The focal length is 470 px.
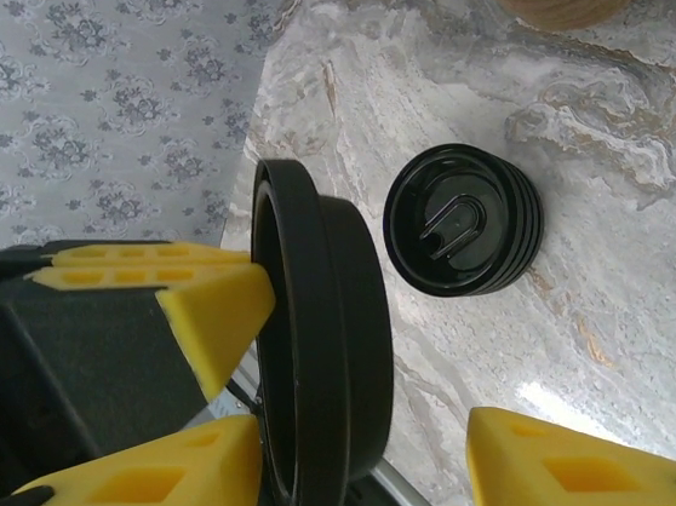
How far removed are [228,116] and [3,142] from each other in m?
0.230

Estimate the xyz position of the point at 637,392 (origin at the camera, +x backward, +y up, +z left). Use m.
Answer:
(-0.250, -0.077, -0.164)

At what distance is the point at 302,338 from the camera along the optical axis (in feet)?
0.269

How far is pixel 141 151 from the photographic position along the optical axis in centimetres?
53.2

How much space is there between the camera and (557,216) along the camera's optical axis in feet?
0.922

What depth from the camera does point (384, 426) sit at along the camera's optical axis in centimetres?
9.9

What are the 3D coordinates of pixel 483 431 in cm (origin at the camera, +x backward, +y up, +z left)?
(-8.1, -3.1, -2.5)

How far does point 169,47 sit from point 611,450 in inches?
21.44

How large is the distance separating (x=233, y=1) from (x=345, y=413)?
0.547m

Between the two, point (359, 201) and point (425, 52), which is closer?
point (425, 52)

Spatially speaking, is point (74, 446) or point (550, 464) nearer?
point (550, 464)

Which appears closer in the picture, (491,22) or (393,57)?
(491,22)

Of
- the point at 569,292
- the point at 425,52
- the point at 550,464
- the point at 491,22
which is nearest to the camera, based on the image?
the point at 550,464

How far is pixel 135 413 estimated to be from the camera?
0.126m

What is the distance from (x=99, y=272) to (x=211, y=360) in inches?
1.59

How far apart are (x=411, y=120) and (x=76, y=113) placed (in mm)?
336

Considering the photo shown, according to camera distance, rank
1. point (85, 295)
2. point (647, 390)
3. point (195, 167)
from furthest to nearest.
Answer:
point (195, 167), point (647, 390), point (85, 295)

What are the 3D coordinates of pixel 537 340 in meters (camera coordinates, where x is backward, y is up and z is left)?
(-0.291, -0.055, -0.125)

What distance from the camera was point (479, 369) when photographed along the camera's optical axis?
32.1 cm

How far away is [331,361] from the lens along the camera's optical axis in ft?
0.272

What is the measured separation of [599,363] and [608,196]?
0.096 meters

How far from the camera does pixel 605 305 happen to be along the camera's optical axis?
26.2 cm

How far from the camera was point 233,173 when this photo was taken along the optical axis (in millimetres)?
619
